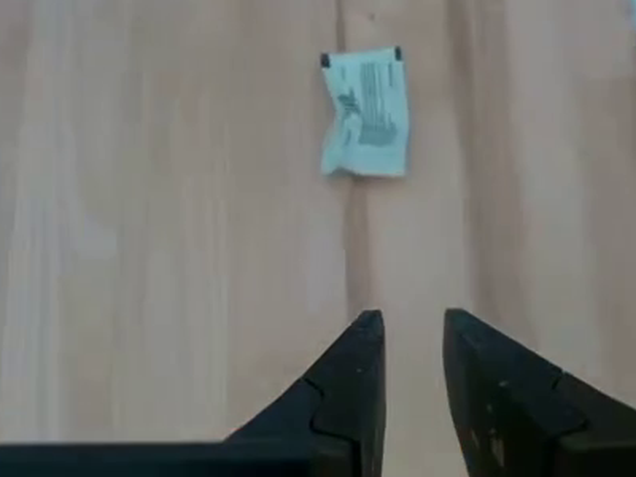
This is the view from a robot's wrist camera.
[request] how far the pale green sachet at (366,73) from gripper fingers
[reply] around 0.135 m
